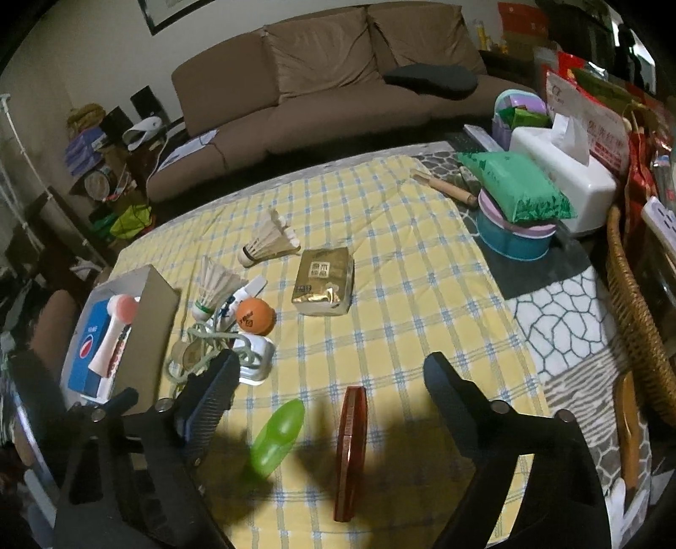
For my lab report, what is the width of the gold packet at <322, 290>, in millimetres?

~58 millimetres.

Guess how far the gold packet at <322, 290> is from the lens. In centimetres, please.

~25.2 centimetres.

